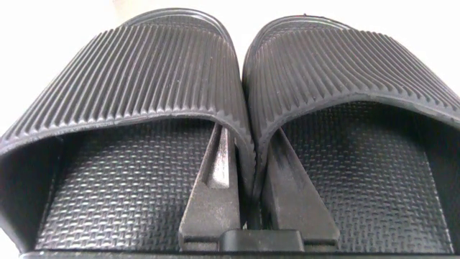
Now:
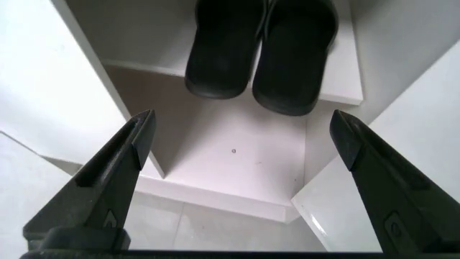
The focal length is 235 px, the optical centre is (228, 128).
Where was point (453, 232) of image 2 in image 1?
on the gripper
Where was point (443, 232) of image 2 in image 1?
on the gripper
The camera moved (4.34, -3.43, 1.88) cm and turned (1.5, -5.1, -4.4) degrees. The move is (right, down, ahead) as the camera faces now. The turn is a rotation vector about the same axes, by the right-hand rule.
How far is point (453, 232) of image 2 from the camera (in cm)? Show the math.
In image 1: it moves with the camera, so can't triangulate
Depth ≈ 6.2 cm
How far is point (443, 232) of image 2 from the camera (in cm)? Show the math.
In image 1: it moves with the camera, so can't triangulate
Depth ≈ 6.2 cm
